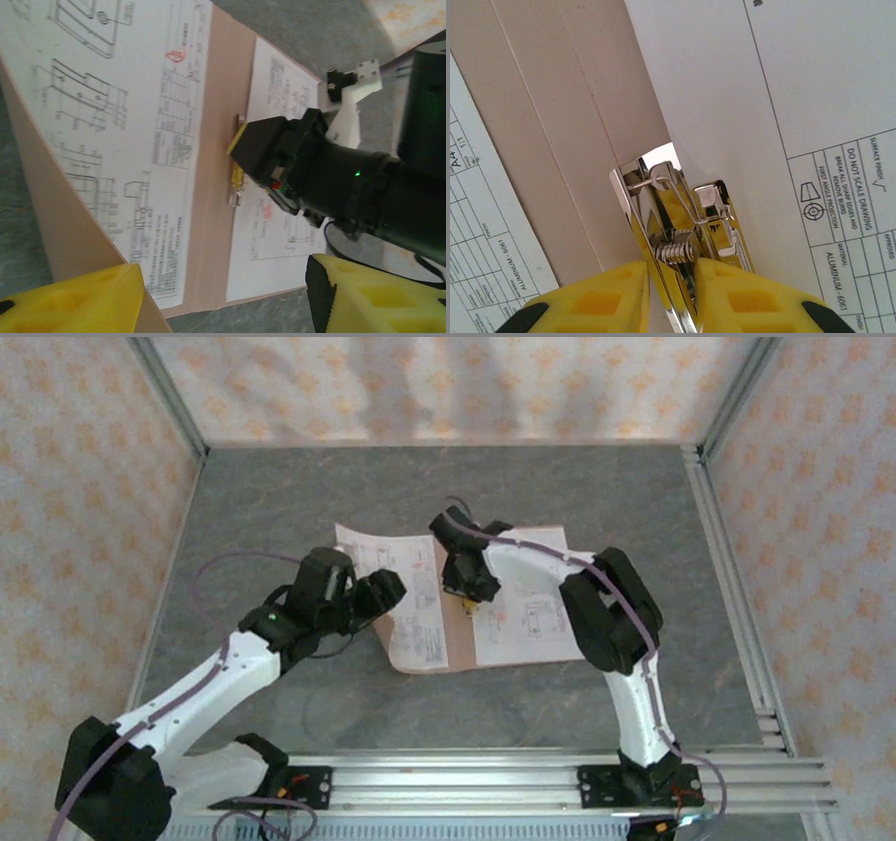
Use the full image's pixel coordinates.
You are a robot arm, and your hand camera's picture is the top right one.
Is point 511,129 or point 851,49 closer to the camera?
point 851,49

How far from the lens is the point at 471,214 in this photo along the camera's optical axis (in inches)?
4.12

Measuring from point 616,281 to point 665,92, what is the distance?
0.054 metres

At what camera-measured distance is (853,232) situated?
0.269 feet

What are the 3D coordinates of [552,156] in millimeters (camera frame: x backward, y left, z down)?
(-93, 40, -3)

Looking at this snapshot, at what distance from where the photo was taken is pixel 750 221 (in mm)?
86

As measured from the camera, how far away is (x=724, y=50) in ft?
0.253

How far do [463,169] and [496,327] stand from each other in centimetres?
6.7

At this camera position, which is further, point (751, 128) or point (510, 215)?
point (510, 215)

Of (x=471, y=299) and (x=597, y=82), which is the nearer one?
(x=597, y=82)

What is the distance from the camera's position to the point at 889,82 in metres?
0.072

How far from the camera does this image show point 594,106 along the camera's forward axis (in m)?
0.088

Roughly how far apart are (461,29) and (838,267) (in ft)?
0.461

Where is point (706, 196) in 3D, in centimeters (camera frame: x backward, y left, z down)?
(-8.8, -1.0, 0.9)

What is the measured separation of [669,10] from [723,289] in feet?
0.248

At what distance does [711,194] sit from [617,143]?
3.4 centimetres

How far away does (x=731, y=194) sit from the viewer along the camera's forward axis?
0.281 ft

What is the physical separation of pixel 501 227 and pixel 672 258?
0.214 feet

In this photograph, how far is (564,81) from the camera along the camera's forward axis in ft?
0.287

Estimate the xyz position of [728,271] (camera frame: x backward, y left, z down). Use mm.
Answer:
(-79, -16, 30)

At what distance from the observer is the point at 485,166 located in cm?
9.9
